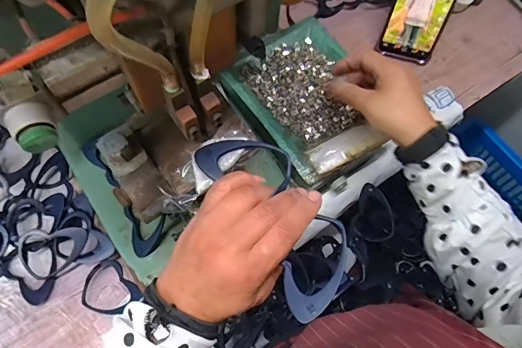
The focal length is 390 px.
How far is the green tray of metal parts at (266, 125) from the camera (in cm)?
46.9
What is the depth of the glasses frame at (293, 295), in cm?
28.2
